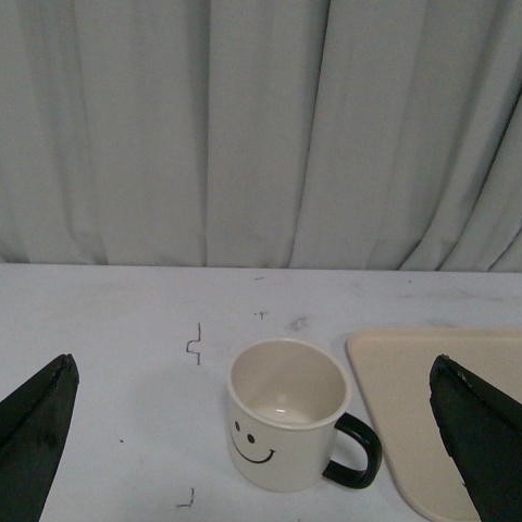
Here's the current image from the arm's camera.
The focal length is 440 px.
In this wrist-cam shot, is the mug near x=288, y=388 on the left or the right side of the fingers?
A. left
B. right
B.

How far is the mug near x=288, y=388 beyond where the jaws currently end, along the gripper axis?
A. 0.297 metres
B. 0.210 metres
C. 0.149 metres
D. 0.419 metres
B.

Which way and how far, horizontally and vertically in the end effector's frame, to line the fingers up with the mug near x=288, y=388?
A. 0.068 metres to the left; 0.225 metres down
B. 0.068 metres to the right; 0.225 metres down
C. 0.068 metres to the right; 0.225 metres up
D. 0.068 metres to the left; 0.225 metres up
B.

